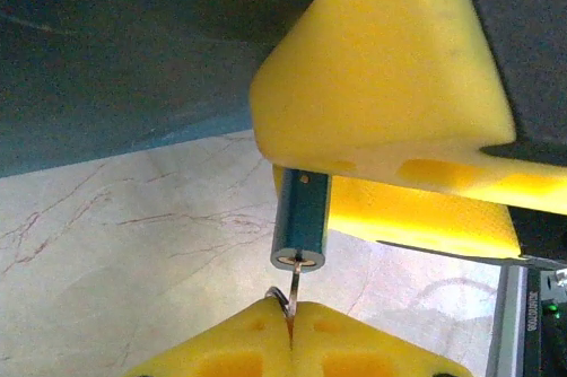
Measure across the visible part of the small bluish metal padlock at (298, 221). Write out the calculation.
Physical size: about 1.0 cm
Opposite edges: (276, 218), (327, 225)
Apparent size = sqrt((327 - 276)^2 + (225 - 218)^2) = 51 px
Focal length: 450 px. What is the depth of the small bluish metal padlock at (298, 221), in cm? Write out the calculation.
Distance from the camera = focal length * physical size / apparent size = 450 * 1.0 / 51 = 8.8 cm
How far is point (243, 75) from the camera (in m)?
0.089
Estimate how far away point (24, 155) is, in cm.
8.6
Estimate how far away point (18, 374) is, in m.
0.081
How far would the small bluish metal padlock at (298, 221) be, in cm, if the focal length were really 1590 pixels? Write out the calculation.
Distance from the camera = focal length * physical size / apparent size = 1590 * 1.0 / 51 = 31.2 cm
